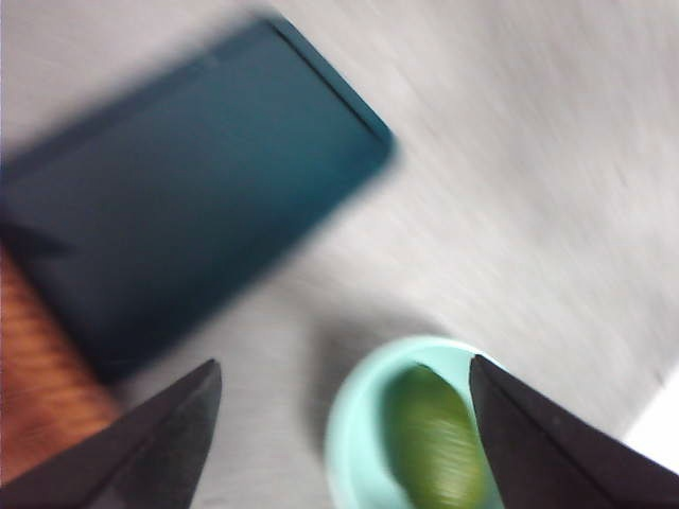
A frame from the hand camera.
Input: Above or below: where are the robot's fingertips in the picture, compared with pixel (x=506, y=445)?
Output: above
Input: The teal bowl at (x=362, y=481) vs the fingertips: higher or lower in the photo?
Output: lower
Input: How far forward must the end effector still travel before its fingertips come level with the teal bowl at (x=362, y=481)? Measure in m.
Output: 0.125 meters
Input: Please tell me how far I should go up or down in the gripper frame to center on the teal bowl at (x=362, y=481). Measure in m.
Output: 0.165 meters down
